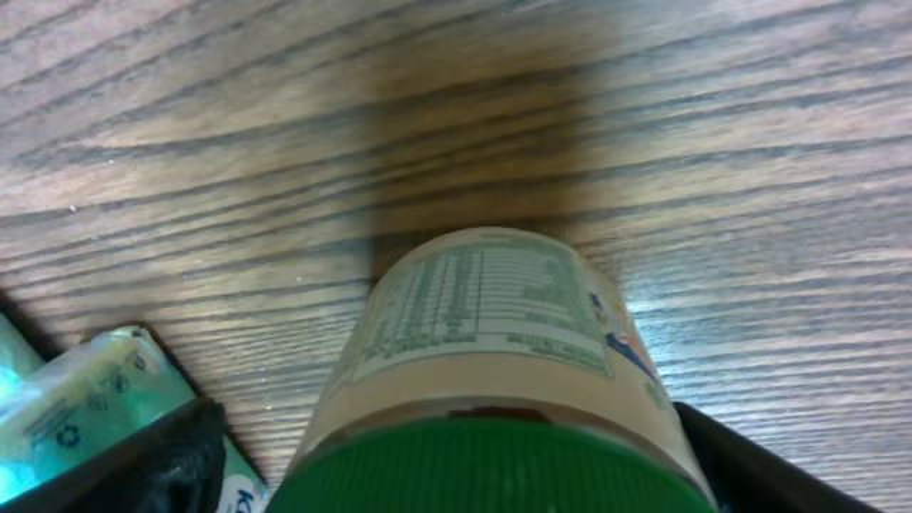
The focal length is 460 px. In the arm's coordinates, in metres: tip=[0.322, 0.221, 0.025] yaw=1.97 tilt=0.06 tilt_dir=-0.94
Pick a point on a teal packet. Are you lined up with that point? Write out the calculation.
Teal packet: at (106, 389)
Going straight down, the gripper lands at: (459, 333)
Error right in the image ≈ -0.087 m
Error up in the image ≈ -0.008 m
Image right, in the arm's axes = (cos(yaw), sin(yaw)) = (cos(1.97), sin(1.97)) = (-0.389, 0.921)
Image up, in the arm's axes = (-sin(yaw), cos(yaw)) = (-0.921, -0.389)
Move = error right × image right + error up × image up = -0.087 × (-0.389, 0.921) + (-0.008) × (-0.921, -0.389) = (0.041, -0.077) m
Goal = tip + move = (0.322, 0.221) + (0.041, -0.077) = (0.363, 0.144) m
Distance to move = √(0.041² + (-0.077)²) = 0.087 m
Lined up (within 0.02 m)? 0.087 ≥ 0.02, so no
